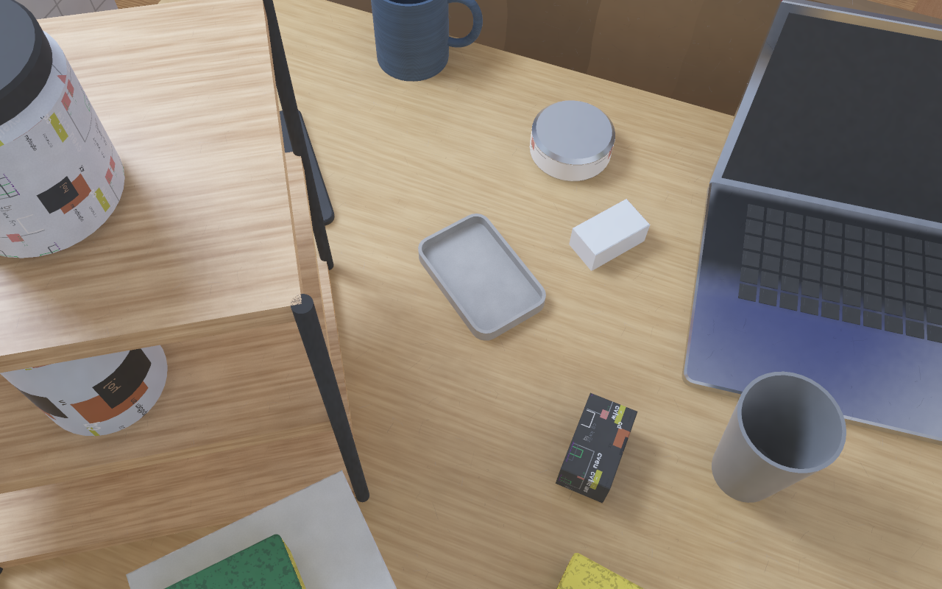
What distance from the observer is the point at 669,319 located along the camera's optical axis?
0.777 meters

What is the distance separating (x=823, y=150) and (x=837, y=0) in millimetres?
168

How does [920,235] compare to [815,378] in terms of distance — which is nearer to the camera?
[815,378]

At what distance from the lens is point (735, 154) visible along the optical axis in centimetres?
80.8

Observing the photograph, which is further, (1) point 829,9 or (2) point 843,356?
(2) point 843,356

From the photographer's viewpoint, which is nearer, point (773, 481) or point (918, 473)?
point (773, 481)

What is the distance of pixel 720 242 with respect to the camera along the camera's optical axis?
806 millimetres

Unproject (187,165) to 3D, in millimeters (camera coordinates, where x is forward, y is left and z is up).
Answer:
(451, 153, 70)

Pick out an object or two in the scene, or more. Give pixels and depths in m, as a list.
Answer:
- can (572, 140): 0.836 m

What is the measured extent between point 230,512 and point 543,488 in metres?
0.253

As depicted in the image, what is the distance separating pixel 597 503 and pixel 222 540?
0.314 metres

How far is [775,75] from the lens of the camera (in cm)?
73.0

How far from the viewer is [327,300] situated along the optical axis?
76.1cm

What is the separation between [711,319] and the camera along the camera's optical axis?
764 mm

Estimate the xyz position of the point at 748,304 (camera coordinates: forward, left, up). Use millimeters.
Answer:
(772, -257, -9)

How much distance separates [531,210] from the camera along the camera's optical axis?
836 millimetres

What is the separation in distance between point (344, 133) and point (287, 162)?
244 millimetres

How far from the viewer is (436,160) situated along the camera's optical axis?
2.839 ft
